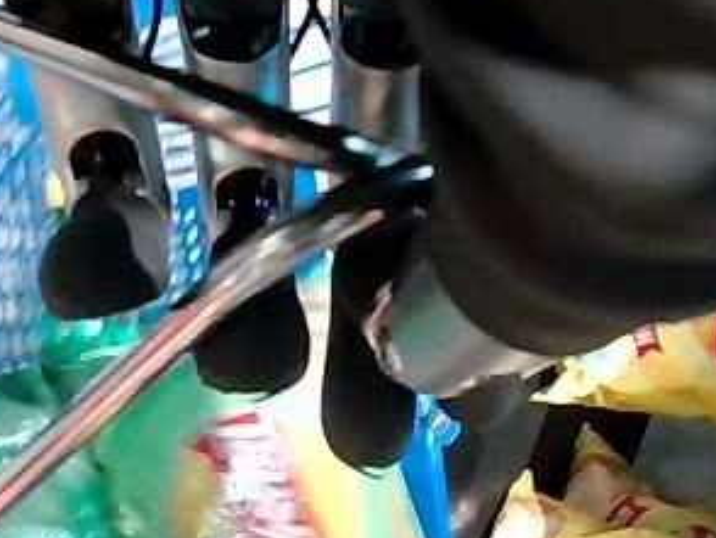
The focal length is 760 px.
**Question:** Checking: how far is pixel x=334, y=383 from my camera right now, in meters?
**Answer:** It's 0.131 meters away.

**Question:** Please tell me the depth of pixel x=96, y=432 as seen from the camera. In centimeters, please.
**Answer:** 11.7 centimeters, roughly.

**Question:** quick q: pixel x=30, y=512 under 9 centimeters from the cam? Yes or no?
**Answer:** no

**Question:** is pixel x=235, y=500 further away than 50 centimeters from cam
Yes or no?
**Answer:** no

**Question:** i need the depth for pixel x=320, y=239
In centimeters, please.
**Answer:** Estimated at 10.7 centimeters.

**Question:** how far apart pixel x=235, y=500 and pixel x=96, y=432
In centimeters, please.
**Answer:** 12.7 centimeters

